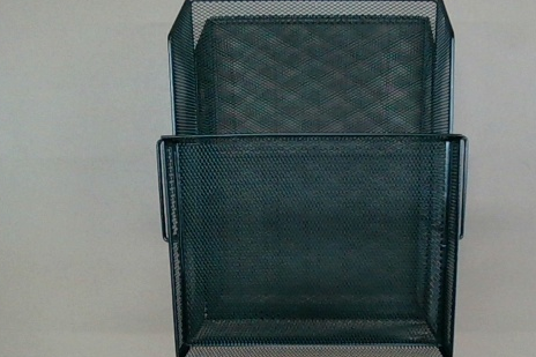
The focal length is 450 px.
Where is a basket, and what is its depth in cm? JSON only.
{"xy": [313, 166], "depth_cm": 51.8}
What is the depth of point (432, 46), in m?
0.457
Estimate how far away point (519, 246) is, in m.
0.535
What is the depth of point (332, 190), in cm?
52.1
